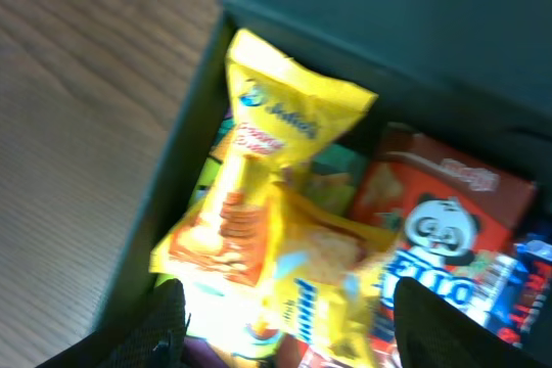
**Give me the range from the camera to the box at <462, 80>.**
It's roughly 117 millimetres from the lens.

**The box at <462, 80>: left or right of the hand?**
For the box at <462, 80>, it's right.

